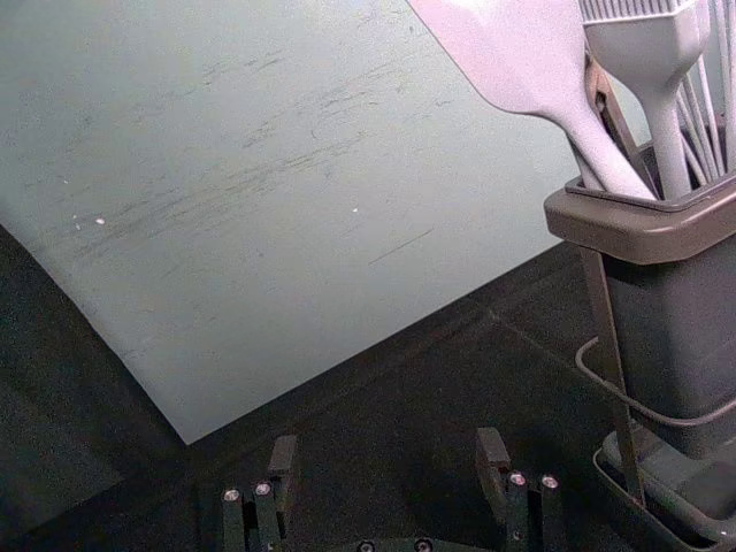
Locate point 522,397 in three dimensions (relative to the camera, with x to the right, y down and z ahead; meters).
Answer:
(0.105, 0.088, 0.310)

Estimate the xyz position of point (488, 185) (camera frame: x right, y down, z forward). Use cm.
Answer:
(20.0, -14.1, 76.5)

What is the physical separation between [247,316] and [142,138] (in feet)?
0.939

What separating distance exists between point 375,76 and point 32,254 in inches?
20.44

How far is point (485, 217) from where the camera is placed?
2.563 feet

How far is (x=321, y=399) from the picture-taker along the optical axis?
0.377 m

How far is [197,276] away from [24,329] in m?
0.209

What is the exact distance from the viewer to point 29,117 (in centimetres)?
53.7

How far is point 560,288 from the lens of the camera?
15.60 inches

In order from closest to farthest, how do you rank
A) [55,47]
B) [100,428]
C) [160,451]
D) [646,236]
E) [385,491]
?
1. [646,236]
2. [385,491]
3. [55,47]
4. [100,428]
5. [160,451]

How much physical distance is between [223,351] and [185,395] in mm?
89

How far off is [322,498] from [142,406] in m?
0.448

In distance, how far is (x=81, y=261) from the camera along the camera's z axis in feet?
1.957

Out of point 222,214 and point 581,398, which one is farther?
point 222,214

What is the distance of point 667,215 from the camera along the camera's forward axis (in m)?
0.138

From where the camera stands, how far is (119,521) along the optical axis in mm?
345

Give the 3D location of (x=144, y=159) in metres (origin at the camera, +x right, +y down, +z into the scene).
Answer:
(-0.295, -0.144, 0.589)

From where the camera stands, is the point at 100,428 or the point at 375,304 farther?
the point at 375,304

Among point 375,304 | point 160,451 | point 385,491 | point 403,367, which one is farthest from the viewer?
point 375,304

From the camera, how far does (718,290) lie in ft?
0.516

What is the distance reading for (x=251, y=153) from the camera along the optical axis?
2.067 feet

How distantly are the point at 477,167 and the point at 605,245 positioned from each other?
0.628m

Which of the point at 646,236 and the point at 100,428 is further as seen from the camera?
the point at 100,428
